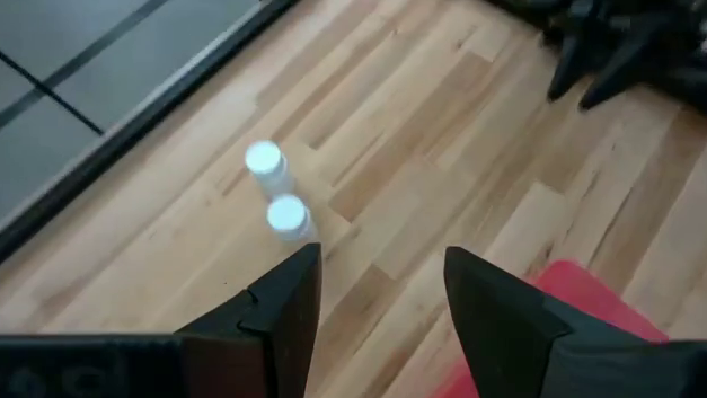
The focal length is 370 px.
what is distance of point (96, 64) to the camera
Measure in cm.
Roughly 162 cm
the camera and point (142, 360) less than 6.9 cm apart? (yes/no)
Yes
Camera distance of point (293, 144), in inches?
Roughly 18 in
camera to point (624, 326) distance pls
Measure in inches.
Roughly 12 in
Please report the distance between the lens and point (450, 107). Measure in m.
Roughly 0.47 m
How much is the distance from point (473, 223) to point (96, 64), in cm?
Roughly 187 cm
